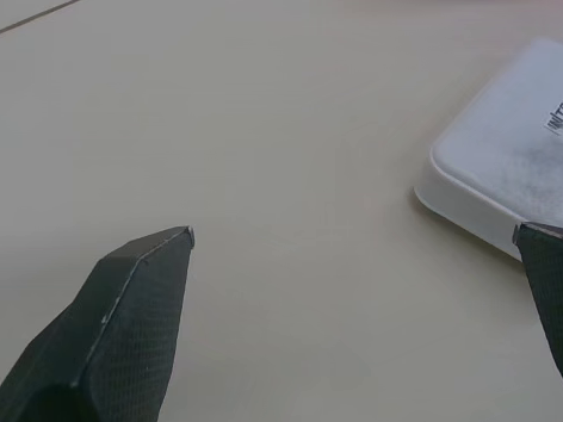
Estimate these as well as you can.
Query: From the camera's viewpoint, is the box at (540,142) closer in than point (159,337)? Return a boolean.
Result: False
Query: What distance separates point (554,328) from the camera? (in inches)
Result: Maybe 3.3 inches.
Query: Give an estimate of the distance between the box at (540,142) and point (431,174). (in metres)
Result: That's roughly 0.066 metres.
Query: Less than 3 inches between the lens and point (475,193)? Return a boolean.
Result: False
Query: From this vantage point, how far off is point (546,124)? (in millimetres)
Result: Roughly 234 millimetres from the viewpoint.
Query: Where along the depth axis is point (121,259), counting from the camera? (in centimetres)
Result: Its depth is about 7.6 centimetres.
